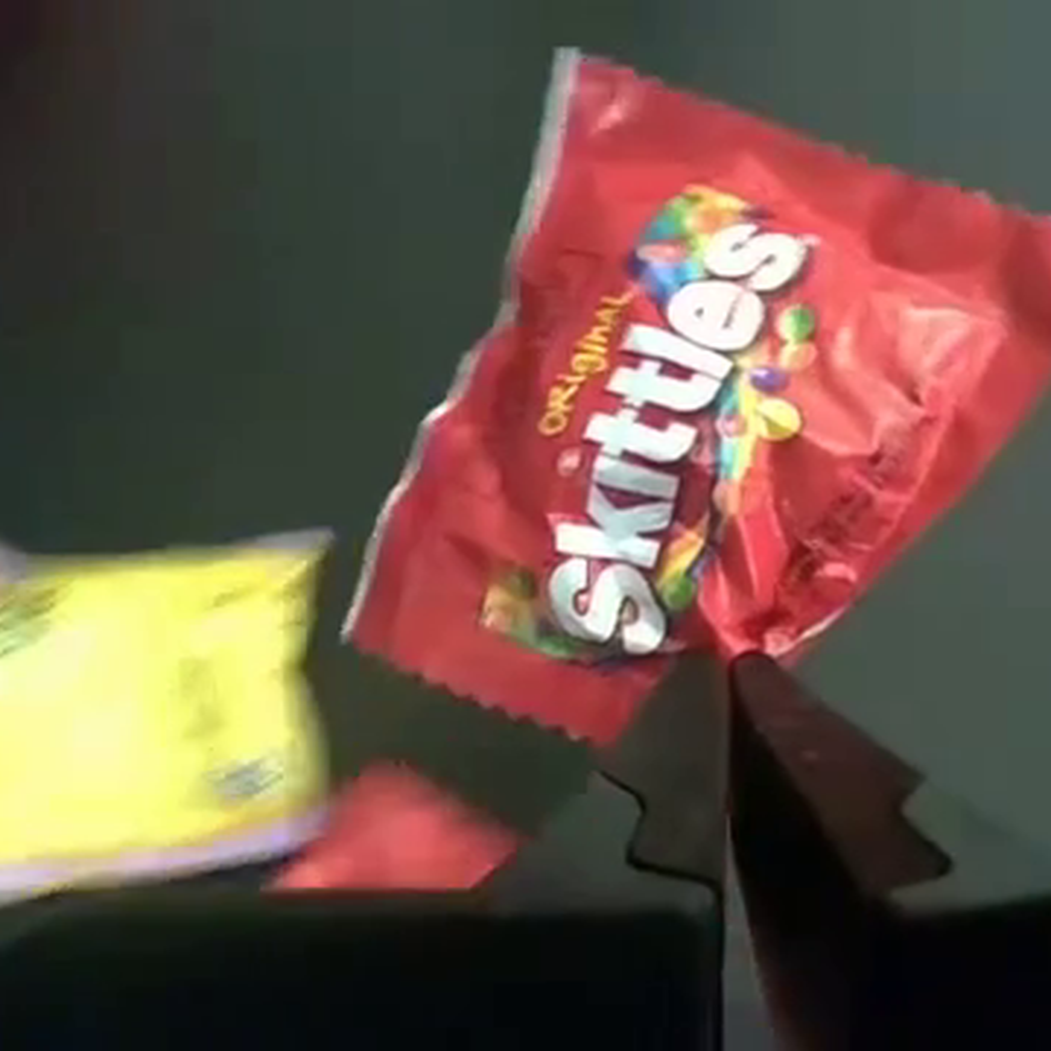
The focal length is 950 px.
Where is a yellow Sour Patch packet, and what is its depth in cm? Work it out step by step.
Location: (112, 716)
Opposite edges: (104, 883), (115, 559)
Apparent size = sqrt((115 - 104)^2 + (883 - 559)^2) = 324 px
Physical size ≈ 6.4 cm
Distance = focal length * physical size / apparent size = 950 * 6.4 / 324 = 18.8 cm
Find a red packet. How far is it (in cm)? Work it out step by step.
Location: (760, 366)
Opposite edges: (610, 736), (838, 149)
Apparent size = sqrt((838 - 610)^2 + (736 - 149)^2) = 630 px
Physical size ≈ 7.6 cm
Distance = focal length * physical size / apparent size = 950 * 7.6 / 630 = 11.5 cm
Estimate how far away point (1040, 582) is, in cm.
22.7
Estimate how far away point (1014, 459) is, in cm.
24.0
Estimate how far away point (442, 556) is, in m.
0.119
